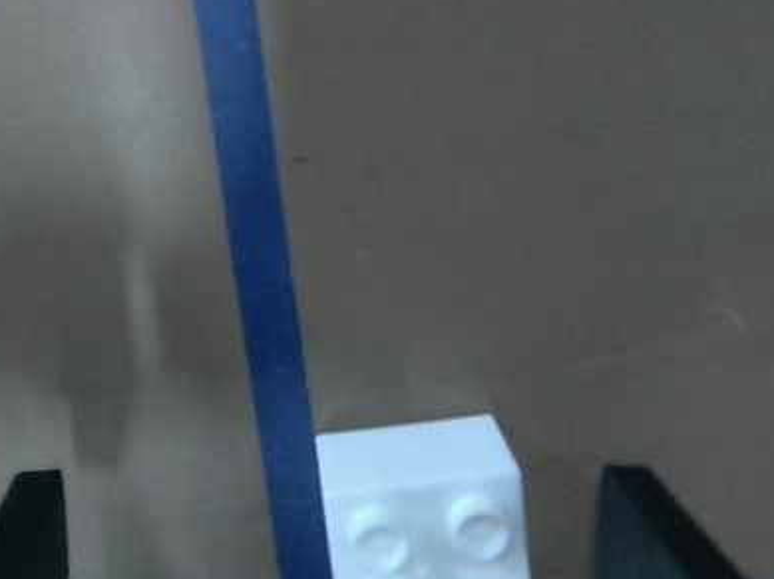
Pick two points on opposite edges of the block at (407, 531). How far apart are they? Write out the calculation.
Real span ≈ 3.2 cm
Edge pixels: (329, 540), (523, 518)
Apparent span = √((523 − 329)² + (540 − 518)²) = 195 px
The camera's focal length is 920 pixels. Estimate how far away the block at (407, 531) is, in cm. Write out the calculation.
Depth = focal length × real span ÷ apparent span = 920 × 3.2 ÷ 195 = 15.1 cm
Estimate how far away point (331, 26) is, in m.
0.153
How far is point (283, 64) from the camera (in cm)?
15.5
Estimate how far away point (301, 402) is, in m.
0.167
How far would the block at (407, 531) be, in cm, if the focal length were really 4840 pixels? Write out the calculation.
Depth = focal length × real span ÷ apparent span = 4840 × 3.2 ÷ 195 = 79.4 cm
